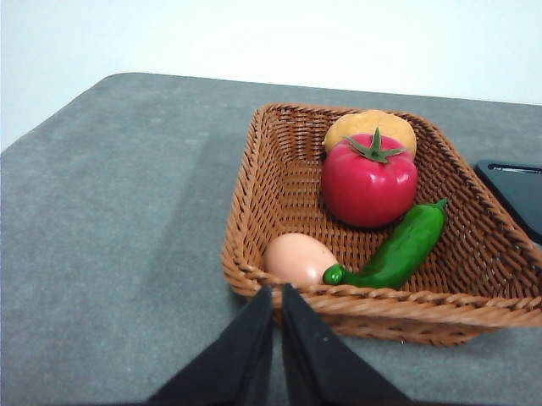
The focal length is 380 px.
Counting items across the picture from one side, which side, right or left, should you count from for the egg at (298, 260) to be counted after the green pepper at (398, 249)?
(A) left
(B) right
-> B
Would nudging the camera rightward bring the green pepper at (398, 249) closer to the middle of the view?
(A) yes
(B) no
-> A
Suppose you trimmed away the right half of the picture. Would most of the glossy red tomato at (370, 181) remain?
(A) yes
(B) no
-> B
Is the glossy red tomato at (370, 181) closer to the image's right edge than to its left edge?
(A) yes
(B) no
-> A
